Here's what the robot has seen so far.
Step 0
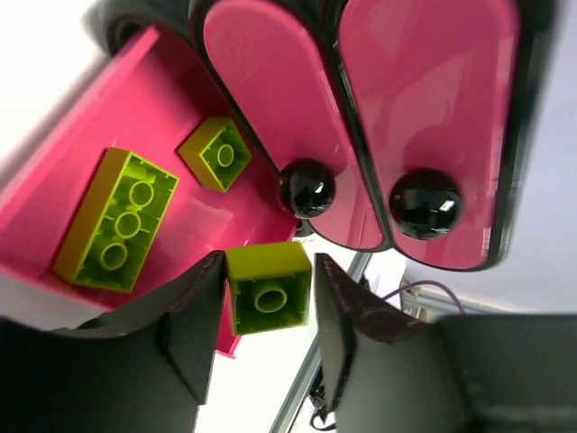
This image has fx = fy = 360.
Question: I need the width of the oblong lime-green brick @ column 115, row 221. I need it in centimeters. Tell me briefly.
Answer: Close to 3.7 centimetres.

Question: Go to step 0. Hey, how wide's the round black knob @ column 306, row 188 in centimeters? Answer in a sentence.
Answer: That'd be about 2.7 centimetres.

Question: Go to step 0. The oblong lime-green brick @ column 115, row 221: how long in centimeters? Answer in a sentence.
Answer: I make the oblong lime-green brick @ column 115, row 221 about 6.4 centimetres.

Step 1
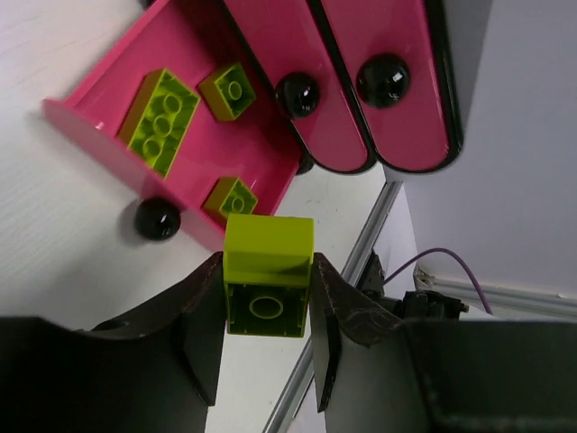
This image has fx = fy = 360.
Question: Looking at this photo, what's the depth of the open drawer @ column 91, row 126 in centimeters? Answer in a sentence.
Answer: It's 17.3 centimetres away.

